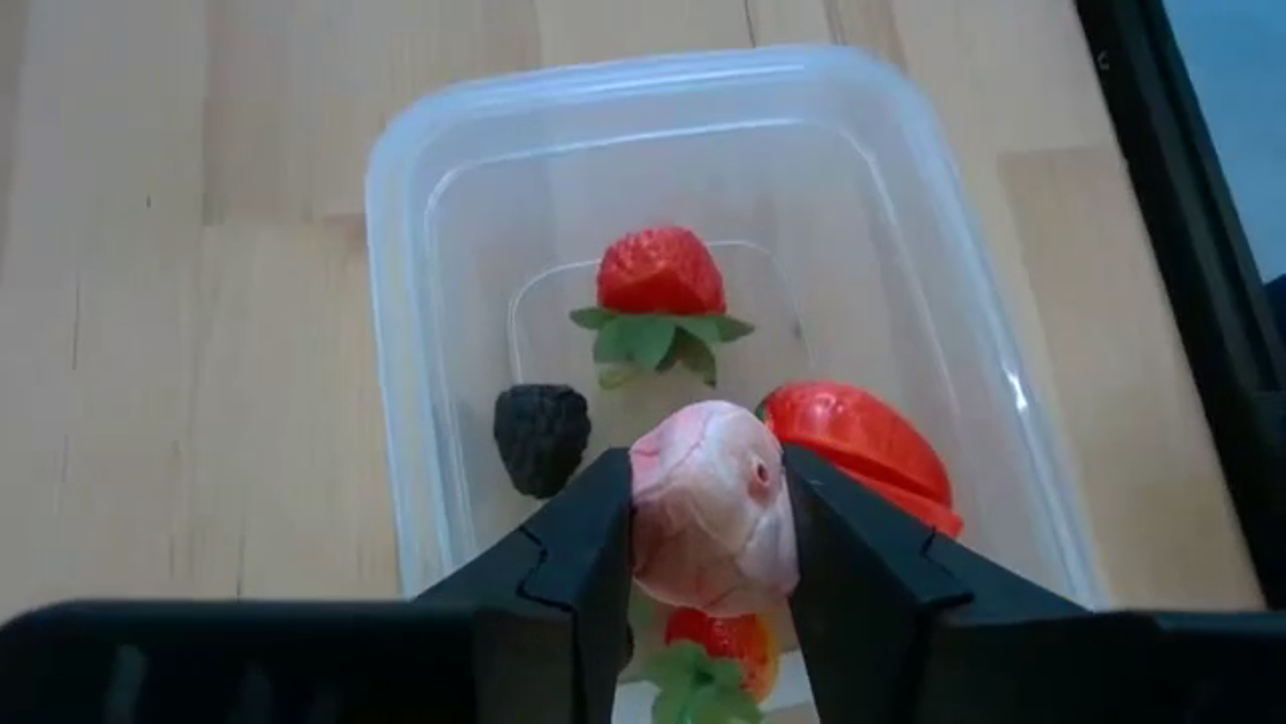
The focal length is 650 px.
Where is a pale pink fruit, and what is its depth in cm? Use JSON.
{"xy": [708, 527], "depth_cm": 9.6}
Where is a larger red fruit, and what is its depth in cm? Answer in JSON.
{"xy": [865, 443], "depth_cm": 12.9}
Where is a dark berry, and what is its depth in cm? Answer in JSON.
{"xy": [541, 435], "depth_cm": 15.4}
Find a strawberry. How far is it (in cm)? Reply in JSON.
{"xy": [660, 280], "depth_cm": 15.1}
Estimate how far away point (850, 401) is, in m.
0.135
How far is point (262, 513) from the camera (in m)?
0.164
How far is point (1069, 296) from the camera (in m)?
0.191
